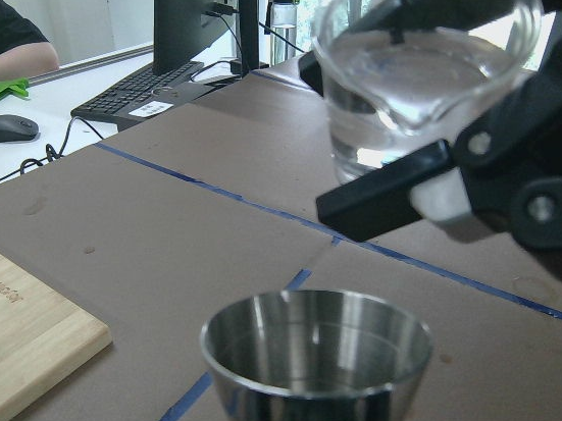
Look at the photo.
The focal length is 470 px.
| the spot at (x=10, y=384) depth from viewpoint | 31.9 cm. |
| estimated depth of the spot at (x=509, y=43) | 11.3 cm. |
| distant one of the spot at (x=38, y=104), the spot at (x=450, y=164) | The spot at (x=38, y=104). |
